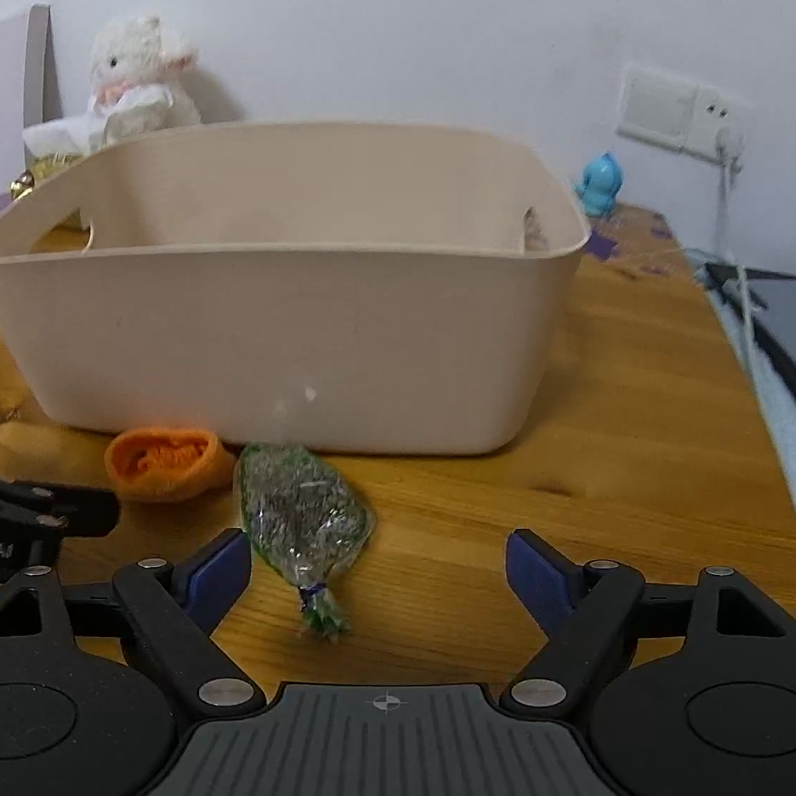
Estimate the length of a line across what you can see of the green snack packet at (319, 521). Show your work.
Physical size ≈ 4.6 cm
Edges: (264, 560), (357, 496)
Size in the image = √((357 - 264)² + (560 - 496)²) = 113 px
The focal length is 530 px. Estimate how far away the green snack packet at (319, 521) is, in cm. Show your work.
Depth = focal length × physical size / size in the image = 530 × 4.6 / 113 = 21.6 cm
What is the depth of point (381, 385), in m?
0.214
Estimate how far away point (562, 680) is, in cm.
6.0
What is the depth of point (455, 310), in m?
0.186
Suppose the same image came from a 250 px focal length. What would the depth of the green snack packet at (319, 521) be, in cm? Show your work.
Depth = focal length × physical size / size in the image = 250 × 4.6 / 113 = 10.2 cm
